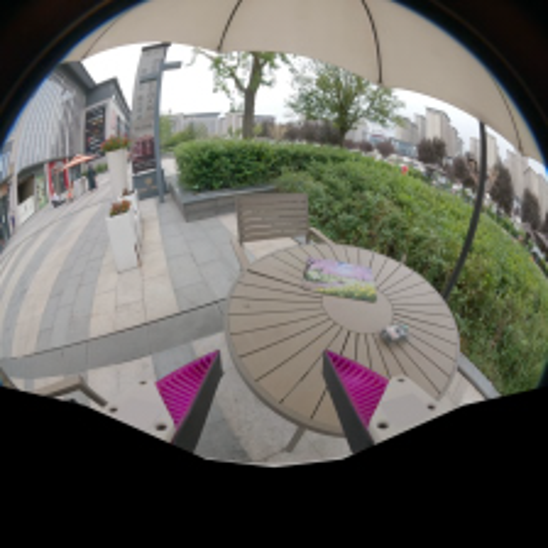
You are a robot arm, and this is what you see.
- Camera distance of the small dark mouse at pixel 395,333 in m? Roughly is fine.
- The depth is 0.5m.
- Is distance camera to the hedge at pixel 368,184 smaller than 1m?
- no
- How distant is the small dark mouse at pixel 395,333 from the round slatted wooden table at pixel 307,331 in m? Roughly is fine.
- It's about 0.3m.
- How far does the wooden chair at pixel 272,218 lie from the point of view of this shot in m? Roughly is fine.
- 1.4m.
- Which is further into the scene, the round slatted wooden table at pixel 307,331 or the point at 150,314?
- The point at 150,314 is more distant.
